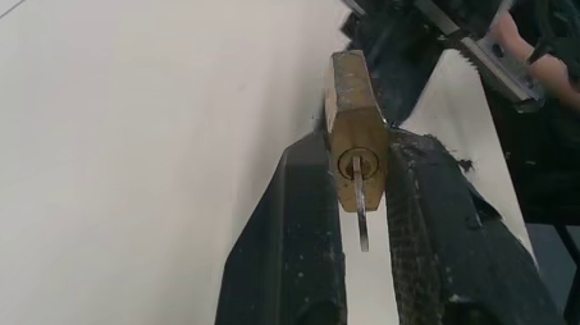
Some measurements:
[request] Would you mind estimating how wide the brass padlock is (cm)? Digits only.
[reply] 1.1
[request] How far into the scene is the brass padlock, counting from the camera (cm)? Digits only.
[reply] 9.6
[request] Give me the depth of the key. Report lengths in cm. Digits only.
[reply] 9.4
